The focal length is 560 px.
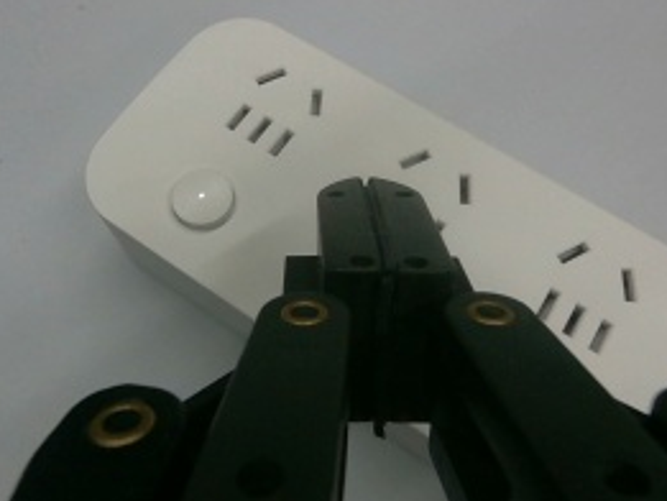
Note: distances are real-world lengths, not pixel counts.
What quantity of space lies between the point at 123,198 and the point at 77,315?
0.042 meters

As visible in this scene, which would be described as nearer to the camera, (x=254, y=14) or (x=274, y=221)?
(x=274, y=221)

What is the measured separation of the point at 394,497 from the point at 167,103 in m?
0.112

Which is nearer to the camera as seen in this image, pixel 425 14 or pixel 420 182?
pixel 420 182

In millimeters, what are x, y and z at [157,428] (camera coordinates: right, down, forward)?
(-19, 19, 60)

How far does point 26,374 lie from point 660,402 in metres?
0.143

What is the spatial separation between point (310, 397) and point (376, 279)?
0.99 inches

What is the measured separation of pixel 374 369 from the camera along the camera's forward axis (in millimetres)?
85

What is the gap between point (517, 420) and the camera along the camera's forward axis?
0.058m

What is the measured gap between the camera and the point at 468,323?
0.246ft

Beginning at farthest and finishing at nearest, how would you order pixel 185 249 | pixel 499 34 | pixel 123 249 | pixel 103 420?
pixel 499 34 > pixel 123 249 > pixel 185 249 > pixel 103 420

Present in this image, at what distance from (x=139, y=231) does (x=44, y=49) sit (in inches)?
3.78

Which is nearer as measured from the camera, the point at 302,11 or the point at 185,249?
the point at 185,249

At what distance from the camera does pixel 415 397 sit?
8.6 cm

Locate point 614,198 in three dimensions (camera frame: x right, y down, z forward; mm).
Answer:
(84, -16, 166)

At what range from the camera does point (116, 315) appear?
149mm

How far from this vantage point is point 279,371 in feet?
0.214

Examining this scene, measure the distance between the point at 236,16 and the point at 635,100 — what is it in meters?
0.133

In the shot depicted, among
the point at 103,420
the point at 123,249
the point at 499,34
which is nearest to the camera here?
the point at 103,420

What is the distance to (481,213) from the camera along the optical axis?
5.07 inches

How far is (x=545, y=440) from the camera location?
5.6 cm

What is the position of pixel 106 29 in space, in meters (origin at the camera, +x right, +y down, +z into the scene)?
(-0.075, -0.073, 0.182)

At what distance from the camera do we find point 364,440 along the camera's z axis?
5.49 inches
